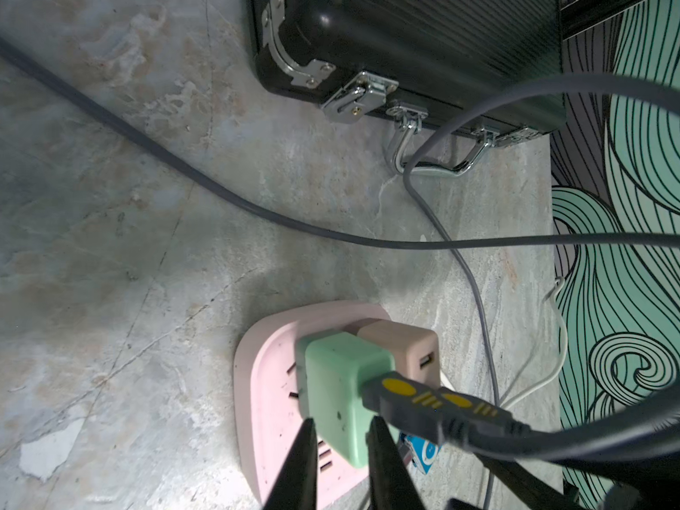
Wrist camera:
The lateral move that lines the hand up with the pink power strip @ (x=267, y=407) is 36 mm left.
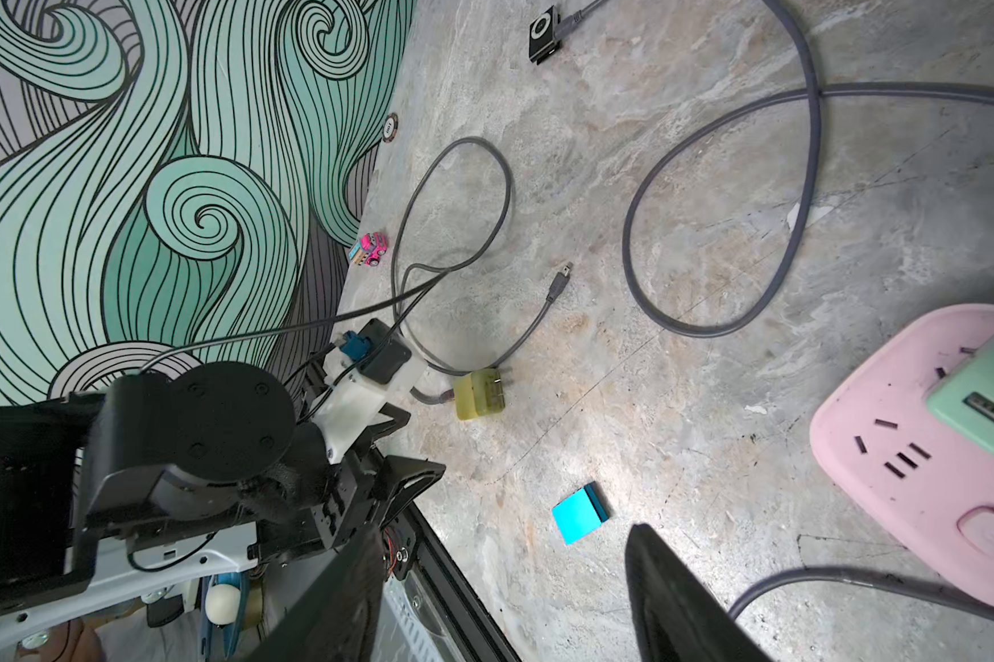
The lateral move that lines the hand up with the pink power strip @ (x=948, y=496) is 190 mm right.
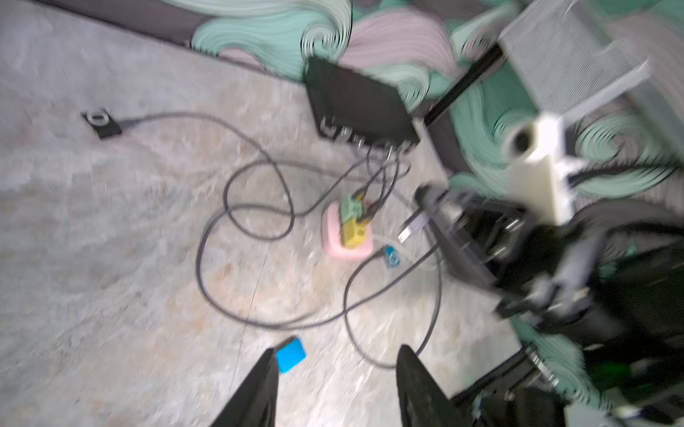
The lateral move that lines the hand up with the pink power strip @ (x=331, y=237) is 10 mm left.
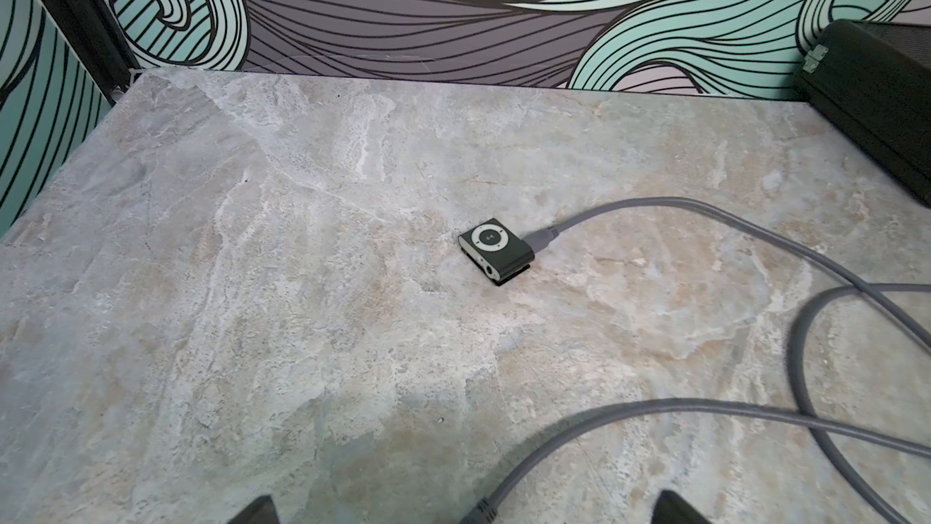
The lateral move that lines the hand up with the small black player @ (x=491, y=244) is 17 mm right.
